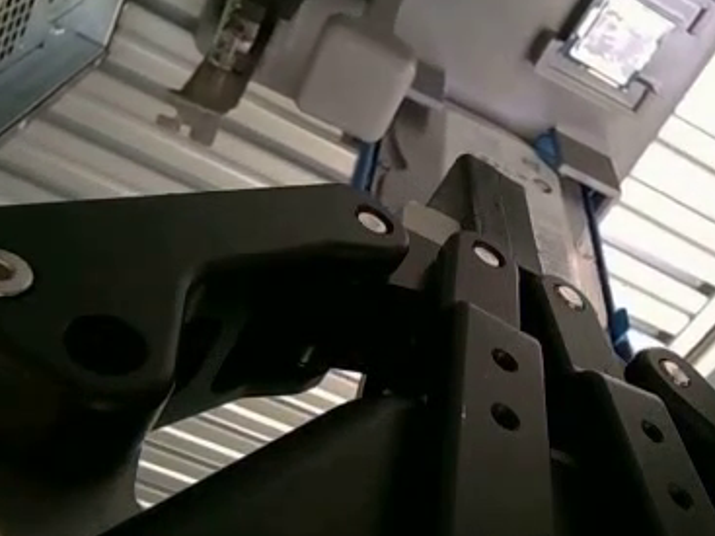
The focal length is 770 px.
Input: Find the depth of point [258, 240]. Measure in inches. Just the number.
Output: 3.8
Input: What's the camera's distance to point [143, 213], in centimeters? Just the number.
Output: 9.2
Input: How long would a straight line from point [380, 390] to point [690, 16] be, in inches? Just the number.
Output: 11.0
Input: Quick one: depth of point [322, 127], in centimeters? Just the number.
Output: 38.6
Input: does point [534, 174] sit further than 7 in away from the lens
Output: yes
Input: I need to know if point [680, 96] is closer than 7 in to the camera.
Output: no
